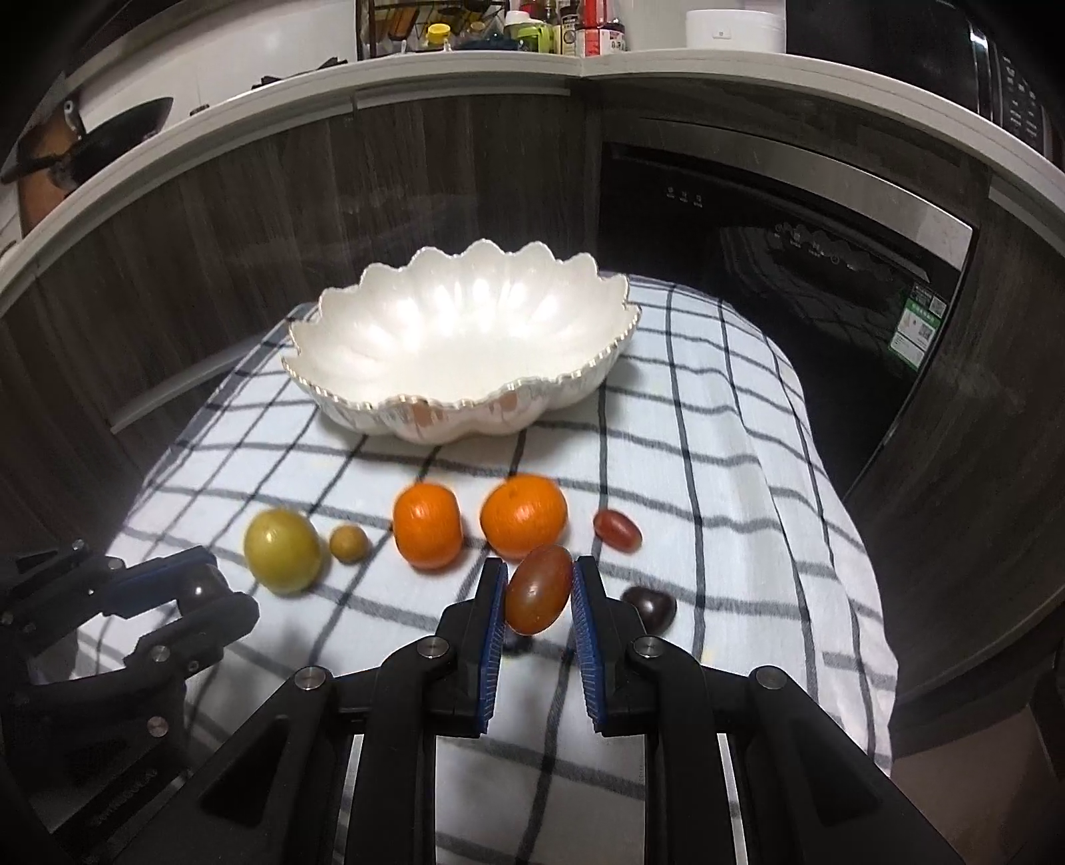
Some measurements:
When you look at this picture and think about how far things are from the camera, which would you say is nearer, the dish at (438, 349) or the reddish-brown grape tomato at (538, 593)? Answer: the reddish-brown grape tomato
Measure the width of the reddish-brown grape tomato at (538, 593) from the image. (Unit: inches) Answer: 0.7 in
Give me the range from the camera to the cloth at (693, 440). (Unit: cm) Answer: 27.9 cm
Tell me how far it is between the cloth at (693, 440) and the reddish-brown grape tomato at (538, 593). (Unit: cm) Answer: 20.9 cm
